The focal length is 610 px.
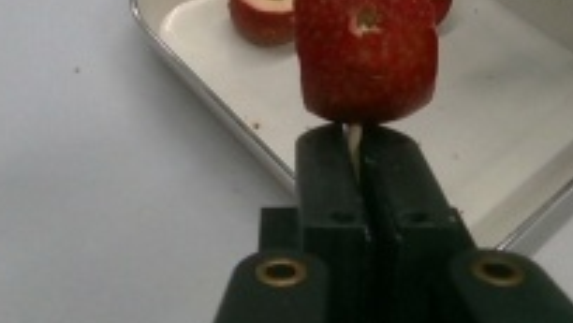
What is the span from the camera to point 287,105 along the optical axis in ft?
0.662

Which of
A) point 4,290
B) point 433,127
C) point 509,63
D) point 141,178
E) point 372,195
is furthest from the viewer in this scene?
point 509,63

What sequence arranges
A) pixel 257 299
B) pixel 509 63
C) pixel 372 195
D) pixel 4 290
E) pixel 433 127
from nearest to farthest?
1. pixel 257 299
2. pixel 372 195
3. pixel 4 290
4. pixel 433 127
5. pixel 509 63

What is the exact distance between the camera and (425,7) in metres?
0.095

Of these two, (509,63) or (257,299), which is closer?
(257,299)

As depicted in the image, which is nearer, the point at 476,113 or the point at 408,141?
the point at 408,141

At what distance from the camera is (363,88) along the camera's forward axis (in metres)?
0.094

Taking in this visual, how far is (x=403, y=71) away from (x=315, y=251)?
3.3 centimetres

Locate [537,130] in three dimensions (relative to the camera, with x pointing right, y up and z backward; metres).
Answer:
(0.087, 0.011, -0.210)

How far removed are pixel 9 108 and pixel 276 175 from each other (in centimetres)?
8.7

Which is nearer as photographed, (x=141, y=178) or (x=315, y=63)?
(x=315, y=63)

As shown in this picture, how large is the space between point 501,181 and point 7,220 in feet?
0.483

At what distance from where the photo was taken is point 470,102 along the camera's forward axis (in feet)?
0.701

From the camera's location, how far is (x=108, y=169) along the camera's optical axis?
0.591 feet

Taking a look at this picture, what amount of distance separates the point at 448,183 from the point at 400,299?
12.0 cm

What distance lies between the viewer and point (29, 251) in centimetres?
16.1

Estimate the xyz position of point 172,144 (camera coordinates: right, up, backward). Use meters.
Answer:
(-0.035, 0.005, -0.189)

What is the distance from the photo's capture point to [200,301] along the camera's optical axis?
15.8 cm

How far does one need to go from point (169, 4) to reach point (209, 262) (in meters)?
0.104

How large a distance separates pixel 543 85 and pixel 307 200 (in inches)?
6.78

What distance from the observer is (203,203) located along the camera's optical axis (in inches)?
6.97

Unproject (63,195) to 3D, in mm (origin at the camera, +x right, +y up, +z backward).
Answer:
(-63, -9, -173)

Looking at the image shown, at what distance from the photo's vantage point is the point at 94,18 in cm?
22.0
